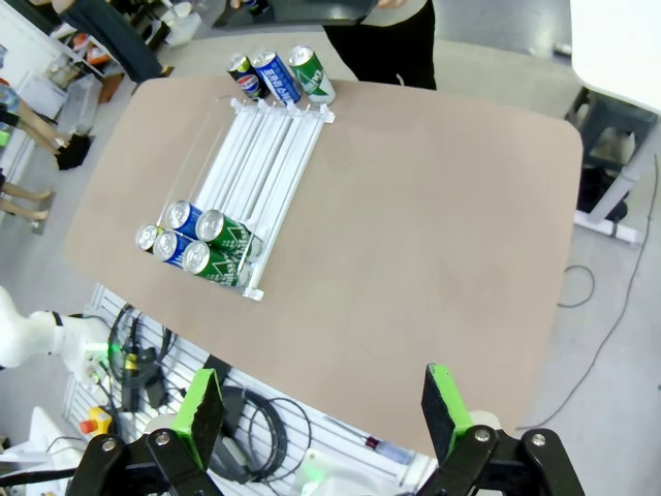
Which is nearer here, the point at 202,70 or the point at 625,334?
the point at 625,334

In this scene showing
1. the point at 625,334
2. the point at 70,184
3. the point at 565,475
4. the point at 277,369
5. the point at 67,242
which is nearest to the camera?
the point at 565,475

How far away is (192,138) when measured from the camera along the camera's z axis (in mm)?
816

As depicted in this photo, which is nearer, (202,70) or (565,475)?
(565,475)

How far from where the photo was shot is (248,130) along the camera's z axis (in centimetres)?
75.1

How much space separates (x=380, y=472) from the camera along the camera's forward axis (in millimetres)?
631

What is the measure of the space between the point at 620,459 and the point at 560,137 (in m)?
1.35

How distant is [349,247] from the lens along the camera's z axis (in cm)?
61.6

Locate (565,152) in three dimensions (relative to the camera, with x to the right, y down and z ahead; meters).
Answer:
(0.396, -0.176, 0.533)

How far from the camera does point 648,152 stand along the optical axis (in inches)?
28.27

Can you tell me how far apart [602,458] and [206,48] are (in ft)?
10.78

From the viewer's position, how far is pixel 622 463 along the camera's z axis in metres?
1.00

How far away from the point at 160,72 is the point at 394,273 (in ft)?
8.34

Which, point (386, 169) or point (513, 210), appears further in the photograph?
point (386, 169)

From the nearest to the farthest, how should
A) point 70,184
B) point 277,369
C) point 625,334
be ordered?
point 277,369, point 625,334, point 70,184

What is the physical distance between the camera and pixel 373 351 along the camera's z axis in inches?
22.01

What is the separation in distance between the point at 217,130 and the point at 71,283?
211.2 centimetres

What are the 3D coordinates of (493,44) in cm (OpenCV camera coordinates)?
(84.3, -110.1, 161.6)

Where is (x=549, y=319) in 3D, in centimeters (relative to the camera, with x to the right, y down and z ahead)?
(32.2, 9.3, 48.3)

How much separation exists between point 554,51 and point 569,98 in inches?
12.80

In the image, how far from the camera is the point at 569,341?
1.23 m

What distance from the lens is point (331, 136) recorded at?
2.250 ft

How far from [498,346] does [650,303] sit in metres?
1.24
